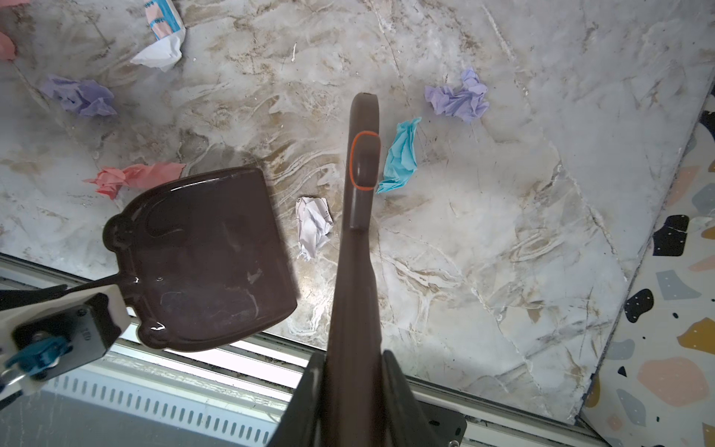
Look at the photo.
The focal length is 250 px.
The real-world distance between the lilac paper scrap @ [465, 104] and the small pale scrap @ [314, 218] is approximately 21.1 cm.
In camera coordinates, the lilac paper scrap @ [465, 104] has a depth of 28.2 cm.
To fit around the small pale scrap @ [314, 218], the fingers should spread 4.1 cm.
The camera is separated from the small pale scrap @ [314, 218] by 30.3 cm.
